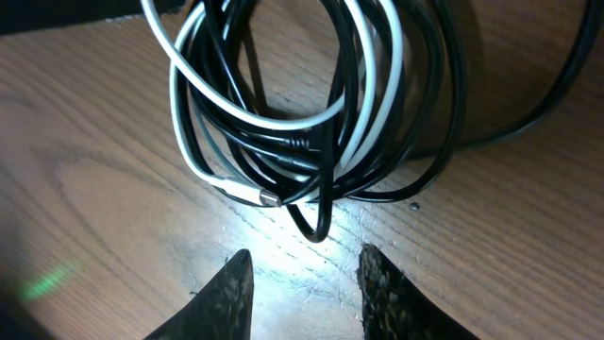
<question>depth of pixel column 44, row 153
No need to be exact.</question>
<answer>About 20 centimeters.</answer>
<question>Pixel column 489, row 226 is how far from the camera? No need to be exact.</question>
<answer>About 12 centimeters.</answer>
<question>How far is pixel column 579, row 289 from where the picture was taken? No need to be exact.</question>
<answer>About 12 centimeters.</answer>
<question>What distance is pixel column 111, row 177 from the camera at? No need to be exact.</question>
<answer>About 18 centimeters.</answer>
<question>Range to pixel column 226, row 204? No need to be exact.</question>
<answer>About 16 centimeters.</answer>
<question>Depth reading at pixel column 397, row 98? No need to be exact.</question>
<answer>About 11 centimeters.</answer>
<question>So how far away from us is pixel column 585, row 163 in this picture? No need to be exact.</question>
<answer>About 11 centimeters.</answer>
<question>Pixel column 579, row 289 to pixel column 111, row 177, how far? No need to be exact.</question>
<answer>About 23 centimeters.</answer>
